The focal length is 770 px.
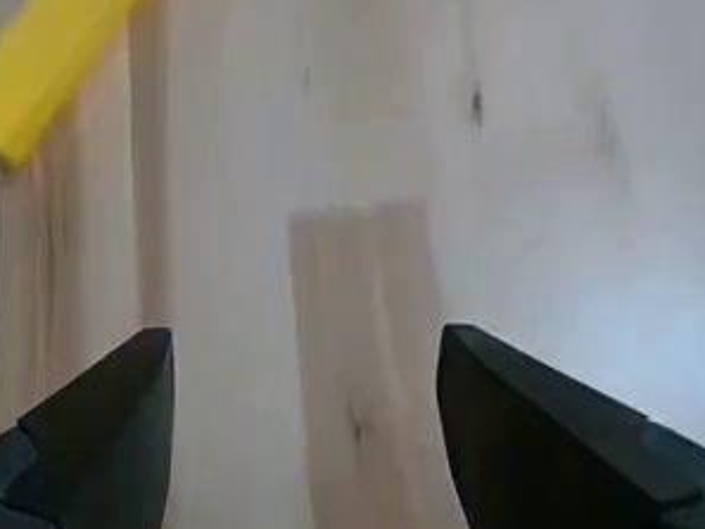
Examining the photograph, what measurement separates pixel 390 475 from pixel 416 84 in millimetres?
107

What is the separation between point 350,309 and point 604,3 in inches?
4.43

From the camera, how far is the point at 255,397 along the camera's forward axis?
0.201 metres

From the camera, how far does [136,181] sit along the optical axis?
220 mm

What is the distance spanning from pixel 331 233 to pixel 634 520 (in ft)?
0.494

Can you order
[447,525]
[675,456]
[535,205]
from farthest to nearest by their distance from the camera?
[535,205] → [447,525] → [675,456]

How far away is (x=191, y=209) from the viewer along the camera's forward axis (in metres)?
0.216

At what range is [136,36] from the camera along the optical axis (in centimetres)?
23.4

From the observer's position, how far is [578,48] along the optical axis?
223mm

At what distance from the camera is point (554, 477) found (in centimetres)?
7.9

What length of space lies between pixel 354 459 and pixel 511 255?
0.215 ft

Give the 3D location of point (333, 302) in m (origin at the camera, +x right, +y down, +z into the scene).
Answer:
(-0.006, 0.010, 0.207)

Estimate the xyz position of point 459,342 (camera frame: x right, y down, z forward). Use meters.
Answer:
(0.013, 0.010, 0.104)

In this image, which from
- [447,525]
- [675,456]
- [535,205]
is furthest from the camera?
[535,205]

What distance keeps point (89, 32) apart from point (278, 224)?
0.084m

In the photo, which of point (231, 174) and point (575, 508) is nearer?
point (575, 508)

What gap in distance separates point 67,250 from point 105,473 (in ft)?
0.524

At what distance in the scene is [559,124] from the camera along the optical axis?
0.217m

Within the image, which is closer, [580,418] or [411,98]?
[580,418]

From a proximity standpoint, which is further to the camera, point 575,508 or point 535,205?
point 535,205

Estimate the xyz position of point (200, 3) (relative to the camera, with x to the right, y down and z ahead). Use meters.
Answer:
(-0.048, -0.082, 0.236)

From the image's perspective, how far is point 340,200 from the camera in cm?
21.5

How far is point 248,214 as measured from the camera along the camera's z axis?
0.215 metres
